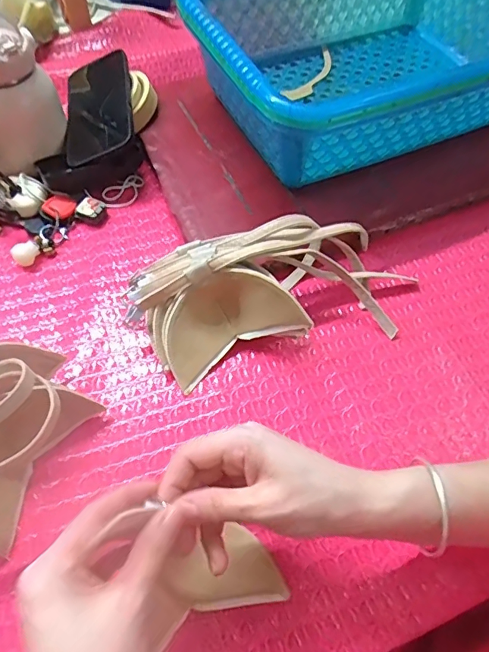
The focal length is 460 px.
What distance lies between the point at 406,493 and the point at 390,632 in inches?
4.74

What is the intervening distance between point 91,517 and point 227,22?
0.56m

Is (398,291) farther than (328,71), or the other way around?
(328,71)

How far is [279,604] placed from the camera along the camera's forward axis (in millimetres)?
295

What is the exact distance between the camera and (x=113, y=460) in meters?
0.35

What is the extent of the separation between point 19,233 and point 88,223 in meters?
0.07

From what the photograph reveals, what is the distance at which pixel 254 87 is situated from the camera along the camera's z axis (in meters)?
0.42

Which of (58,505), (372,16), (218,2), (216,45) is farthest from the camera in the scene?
(372,16)

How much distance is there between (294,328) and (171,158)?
0.27m

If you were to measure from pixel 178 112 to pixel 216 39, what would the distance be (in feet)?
0.43

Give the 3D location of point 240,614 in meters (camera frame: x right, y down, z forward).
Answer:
(-0.003, 0.195, 0.291)

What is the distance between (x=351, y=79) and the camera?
1.937ft

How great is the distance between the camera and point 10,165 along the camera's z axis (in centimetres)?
50.7

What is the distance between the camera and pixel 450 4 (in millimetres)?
611

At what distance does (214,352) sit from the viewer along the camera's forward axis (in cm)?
39.8

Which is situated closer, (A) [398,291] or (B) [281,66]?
(A) [398,291]

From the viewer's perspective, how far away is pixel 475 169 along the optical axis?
53.9cm

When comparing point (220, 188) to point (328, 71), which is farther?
point (328, 71)

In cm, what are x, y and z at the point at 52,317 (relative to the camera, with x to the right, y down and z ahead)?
(-17.8, -0.6, 42.5)

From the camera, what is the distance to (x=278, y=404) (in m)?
0.38

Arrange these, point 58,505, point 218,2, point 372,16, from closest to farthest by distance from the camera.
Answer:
point 58,505, point 218,2, point 372,16

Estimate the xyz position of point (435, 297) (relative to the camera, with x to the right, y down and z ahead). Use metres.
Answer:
(0.184, -0.025, 0.449)

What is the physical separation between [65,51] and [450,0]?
481 mm
